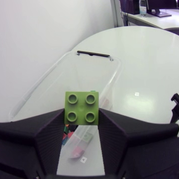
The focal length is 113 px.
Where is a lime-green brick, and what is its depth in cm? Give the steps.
Pixel: (81, 107)
Edge pixels: (64, 107), (98, 107)
Size in pixels = 98 - 64 = 34 px
Actual size ≈ 3.1 cm
Distance from the camera = focal length * actual size / size in pixels = 113 * 3.1 / 34 = 10.3 cm
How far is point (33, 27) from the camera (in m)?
0.472
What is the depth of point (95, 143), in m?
0.306
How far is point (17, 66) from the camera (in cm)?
45.1
